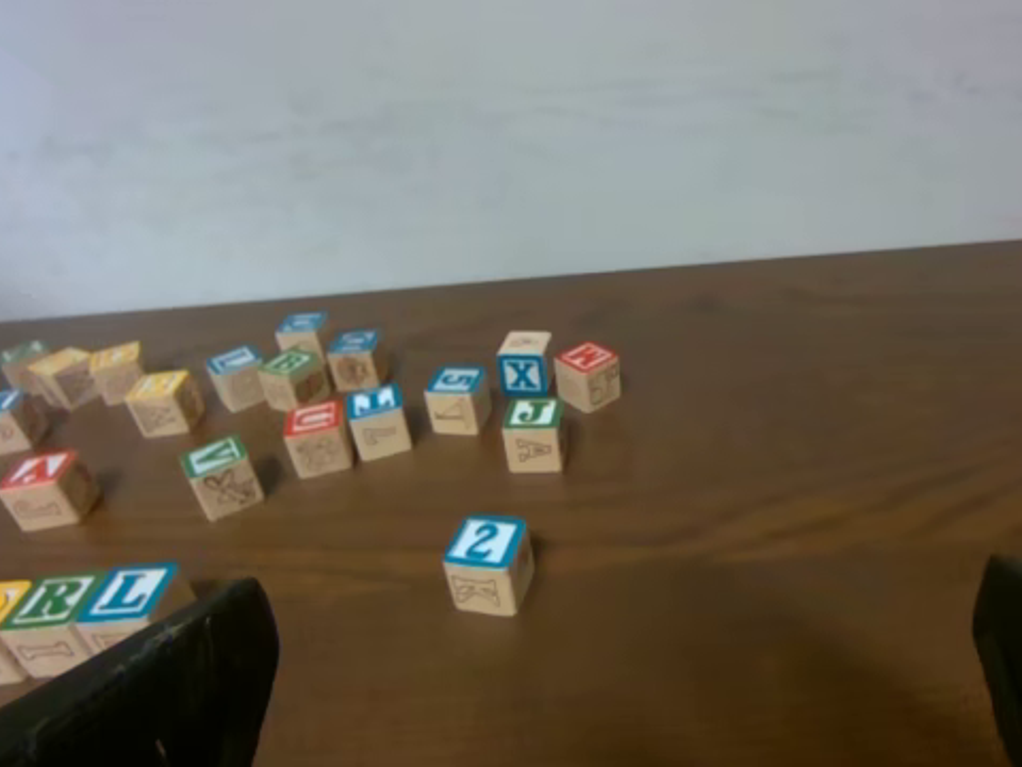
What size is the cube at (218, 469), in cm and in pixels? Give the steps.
Real span ~ 3.7 cm
Opposite edges: (209, 446), (235, 509)
Span in pixels = sqrt((235 - 209)**2 + (509 - 446)**2) = 68 px
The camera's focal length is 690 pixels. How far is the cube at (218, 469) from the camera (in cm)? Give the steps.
Distance = focal length * real span / span in pixels = 690 * 3.7 / 68 = 37.5 cm
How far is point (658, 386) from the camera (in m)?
0.452
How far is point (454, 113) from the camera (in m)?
0.550
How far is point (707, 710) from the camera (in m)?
0.257
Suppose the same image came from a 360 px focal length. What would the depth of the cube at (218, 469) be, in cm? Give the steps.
Distance = focal length * real span / span in pixels = 360 * 3.7 / 68 = 19.6 cm
